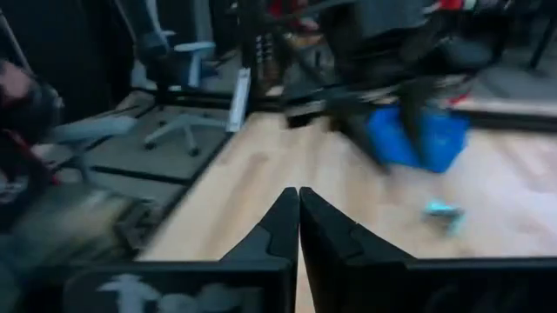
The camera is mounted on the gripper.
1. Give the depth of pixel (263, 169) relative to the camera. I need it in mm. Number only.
491
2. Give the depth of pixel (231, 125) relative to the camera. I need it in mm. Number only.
619
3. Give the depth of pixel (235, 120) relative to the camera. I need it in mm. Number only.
623
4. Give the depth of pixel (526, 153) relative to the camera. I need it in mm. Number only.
508
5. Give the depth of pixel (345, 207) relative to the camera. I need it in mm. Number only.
405
